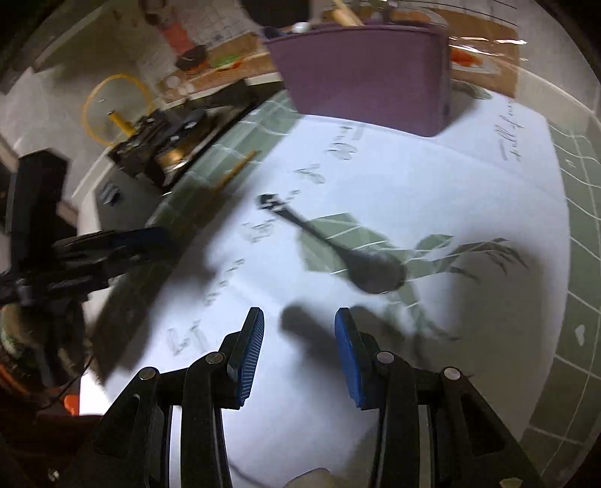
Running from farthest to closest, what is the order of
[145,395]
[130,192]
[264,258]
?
[130,192], [264,258], [145,395]

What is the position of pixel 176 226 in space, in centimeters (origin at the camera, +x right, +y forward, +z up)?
(-12.9, 22.0, 3.0)

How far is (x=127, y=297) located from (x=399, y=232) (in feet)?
0.887

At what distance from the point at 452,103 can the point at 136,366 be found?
1.441ft

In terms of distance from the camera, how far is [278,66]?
7.67 inches

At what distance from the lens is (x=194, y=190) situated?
23.0 centimetres

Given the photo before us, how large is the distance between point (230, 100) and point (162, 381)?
36.6cm

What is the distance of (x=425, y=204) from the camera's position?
144 millimetres

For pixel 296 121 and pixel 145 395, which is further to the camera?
pixel 296 121

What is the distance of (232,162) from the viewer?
236 mm

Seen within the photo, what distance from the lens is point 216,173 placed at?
0.234m

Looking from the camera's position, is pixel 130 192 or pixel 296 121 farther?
pixel 130 192

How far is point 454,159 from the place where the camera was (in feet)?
0.496

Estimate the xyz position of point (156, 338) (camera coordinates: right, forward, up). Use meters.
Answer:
(-0.128, 0.169, -0.074)

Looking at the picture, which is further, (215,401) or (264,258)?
(264,258)

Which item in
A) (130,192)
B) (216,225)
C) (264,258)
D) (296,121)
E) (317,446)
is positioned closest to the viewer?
(317,446)

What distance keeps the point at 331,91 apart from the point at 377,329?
0.723ft

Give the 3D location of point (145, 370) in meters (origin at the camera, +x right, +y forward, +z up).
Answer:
(-0.057, 0.064, -0.043)

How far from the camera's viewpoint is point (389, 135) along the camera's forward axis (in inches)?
7.32

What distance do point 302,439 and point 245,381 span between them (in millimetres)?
67

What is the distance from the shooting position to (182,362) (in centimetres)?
15.0

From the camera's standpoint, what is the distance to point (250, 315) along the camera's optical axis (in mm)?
108

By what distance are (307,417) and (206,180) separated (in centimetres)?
24.0
